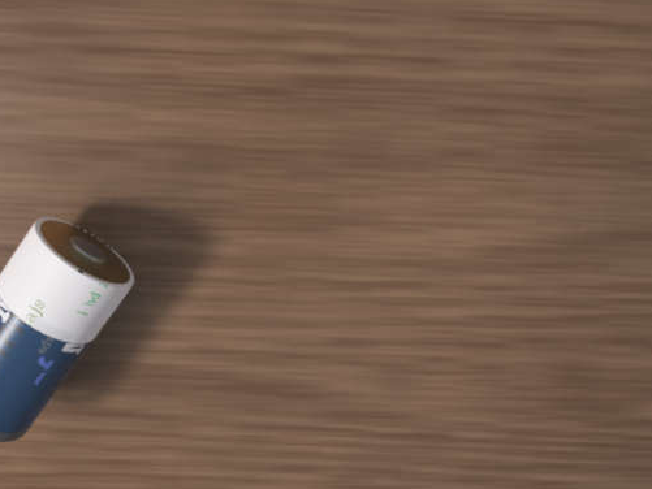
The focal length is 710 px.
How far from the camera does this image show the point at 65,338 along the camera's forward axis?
7.79 inches

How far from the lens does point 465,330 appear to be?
240 millimetres

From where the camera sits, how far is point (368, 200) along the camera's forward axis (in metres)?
0.226

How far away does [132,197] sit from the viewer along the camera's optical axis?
8.65 inches

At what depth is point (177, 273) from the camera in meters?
0.227

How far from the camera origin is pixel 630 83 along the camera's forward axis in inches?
8.84

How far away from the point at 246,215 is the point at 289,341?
0.045m

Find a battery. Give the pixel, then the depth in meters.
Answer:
[29, 330], 0.193 meters

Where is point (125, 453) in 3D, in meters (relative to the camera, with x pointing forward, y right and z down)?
(0.241, -0.069, 0.072)

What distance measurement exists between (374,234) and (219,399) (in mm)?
76

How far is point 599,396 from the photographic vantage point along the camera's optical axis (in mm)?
250

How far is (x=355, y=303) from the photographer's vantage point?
23.4 cm

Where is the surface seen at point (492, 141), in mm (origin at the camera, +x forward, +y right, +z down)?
(225, 51, -32)
